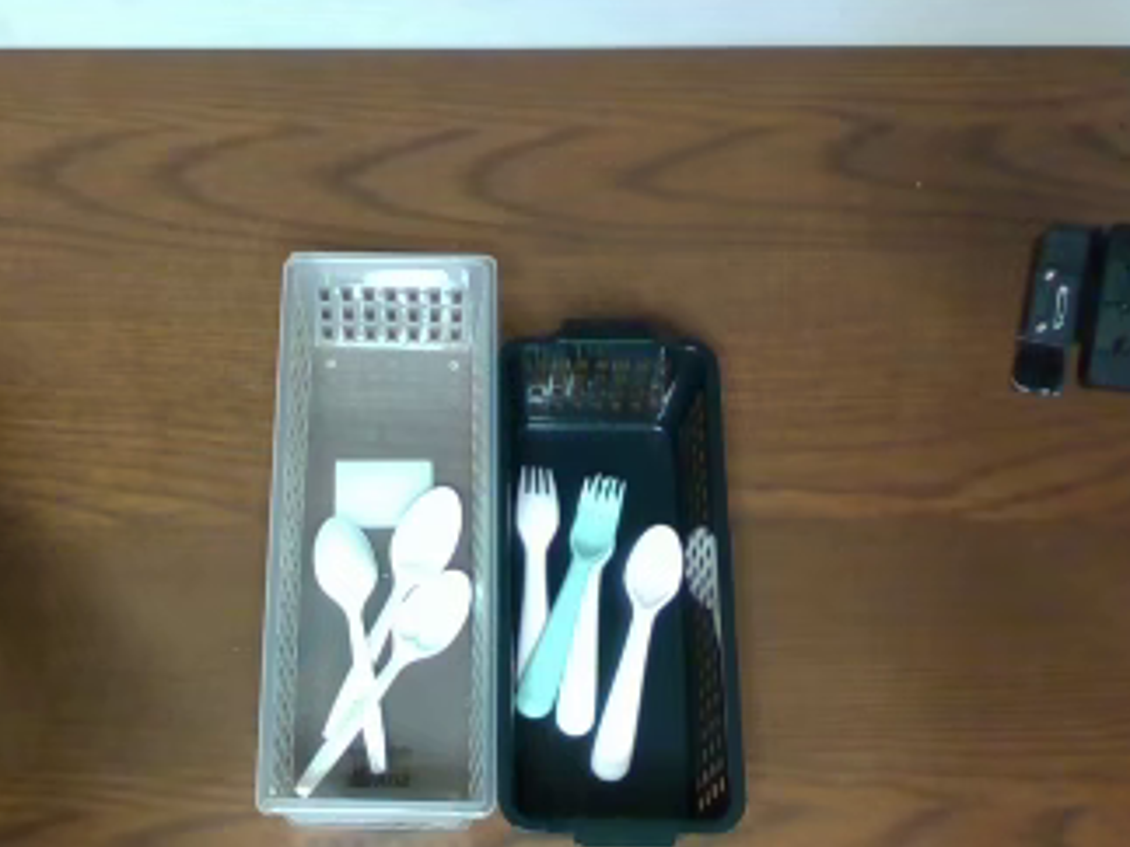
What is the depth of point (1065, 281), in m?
0.66
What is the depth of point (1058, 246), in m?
0.66
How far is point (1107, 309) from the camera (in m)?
0.64
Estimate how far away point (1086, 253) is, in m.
0.65
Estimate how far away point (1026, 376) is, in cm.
66.5
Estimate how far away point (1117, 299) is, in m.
0.64
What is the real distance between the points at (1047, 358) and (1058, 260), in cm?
4.0
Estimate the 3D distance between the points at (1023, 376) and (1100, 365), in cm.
3.5
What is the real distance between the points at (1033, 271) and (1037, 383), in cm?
4.6
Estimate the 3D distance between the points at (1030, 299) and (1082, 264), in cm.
2.5
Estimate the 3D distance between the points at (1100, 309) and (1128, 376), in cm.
2.9
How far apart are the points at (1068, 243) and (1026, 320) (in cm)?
3.5
